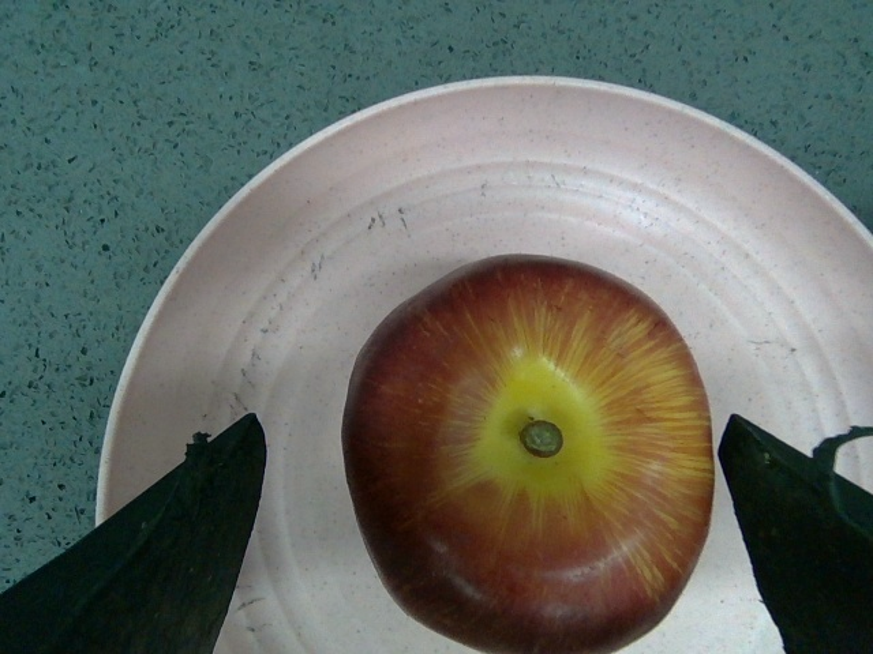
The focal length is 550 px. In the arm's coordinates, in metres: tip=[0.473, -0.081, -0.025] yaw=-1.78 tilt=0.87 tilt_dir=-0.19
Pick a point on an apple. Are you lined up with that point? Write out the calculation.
Apple: at (528, 432)
Going straight down, the gripper lands at: (490, 433)
Error right in the picture ≈ 0.004 m
Error up in the picture ≈ -0.001 m
Picture right, in the arm's axes = (cos(yaw), sin(yaw)) = (cos(-1.78), sin(-1.78)) = (-0.208, -0.978)
Picture up, in the arm's axes = (-sin(yaw), cos(yaw)) = (0.978, -0.208)
Move = error right × picture right + error up × picture up = 0.004 × (-0.208, -0.978) + (-0.001) × (0.978, -0.208) = (-0.002, -0.004) m
New position = tip + move = (0.473, -0.081) + (-0.002, -0.004) = (0.471, -0.085) m
Distance to move = √((-0.002)² + (-0.004)²) = 0.004 m
Lined up (within 0.02 m)? 0.004 < 0.02, so yes
